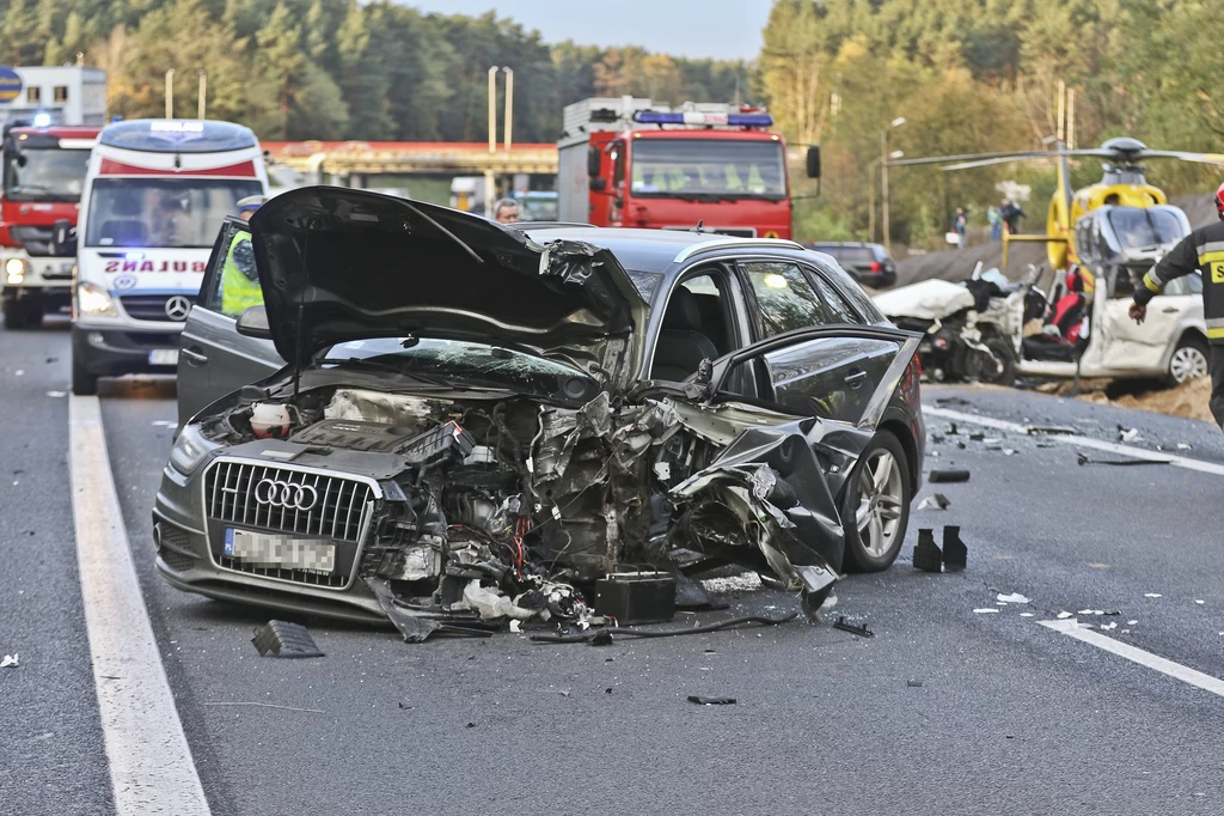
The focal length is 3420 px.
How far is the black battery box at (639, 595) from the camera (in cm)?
1336.7
